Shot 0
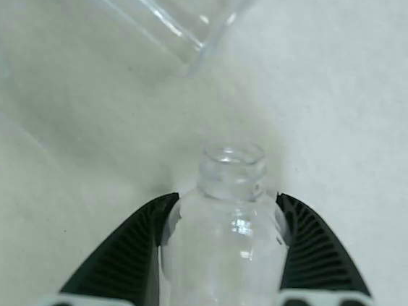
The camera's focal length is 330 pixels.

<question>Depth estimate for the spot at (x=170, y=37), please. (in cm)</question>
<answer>10.7 cm</answer>
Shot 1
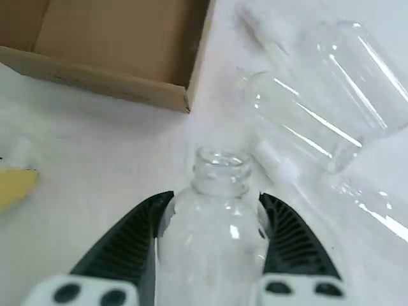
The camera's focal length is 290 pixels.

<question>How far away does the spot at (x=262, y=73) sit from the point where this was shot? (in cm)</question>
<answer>25.4 cm</answer>
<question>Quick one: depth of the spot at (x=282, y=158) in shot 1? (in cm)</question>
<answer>24.4 cm</answer>
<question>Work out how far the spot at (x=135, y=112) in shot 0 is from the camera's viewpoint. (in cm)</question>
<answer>11.7 cm</answer>
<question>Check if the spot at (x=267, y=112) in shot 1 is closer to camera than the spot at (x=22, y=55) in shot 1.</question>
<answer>No</answer>
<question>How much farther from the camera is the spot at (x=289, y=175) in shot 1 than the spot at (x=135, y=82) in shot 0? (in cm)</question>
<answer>13.1 cm</answer>
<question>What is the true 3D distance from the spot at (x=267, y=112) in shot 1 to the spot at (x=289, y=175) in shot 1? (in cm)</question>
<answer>5.7 cm</answer>
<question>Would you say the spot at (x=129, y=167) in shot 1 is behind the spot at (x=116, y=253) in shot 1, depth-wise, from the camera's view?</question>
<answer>Yes</answer>
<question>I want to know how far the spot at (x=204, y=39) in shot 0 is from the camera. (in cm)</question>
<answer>10.6 cm</answer>
